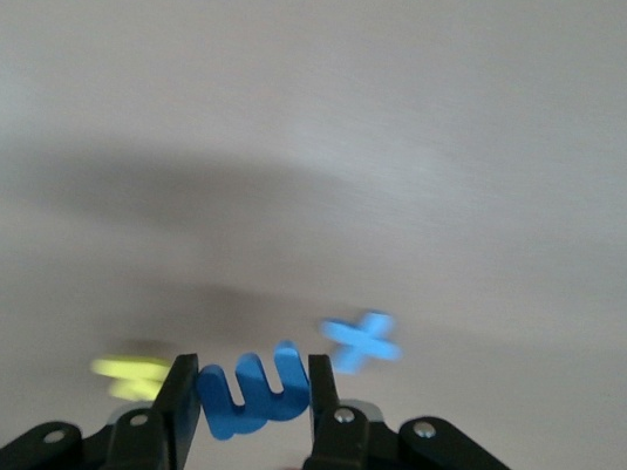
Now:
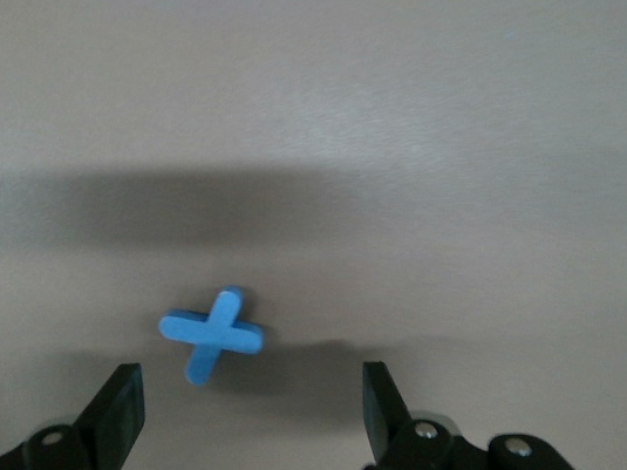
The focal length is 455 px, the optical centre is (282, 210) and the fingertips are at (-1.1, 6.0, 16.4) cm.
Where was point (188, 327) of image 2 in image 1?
[341, 332]
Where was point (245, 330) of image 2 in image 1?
[382, 343]
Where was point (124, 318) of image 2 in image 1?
[293, 313]
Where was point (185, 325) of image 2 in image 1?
[339, 330]
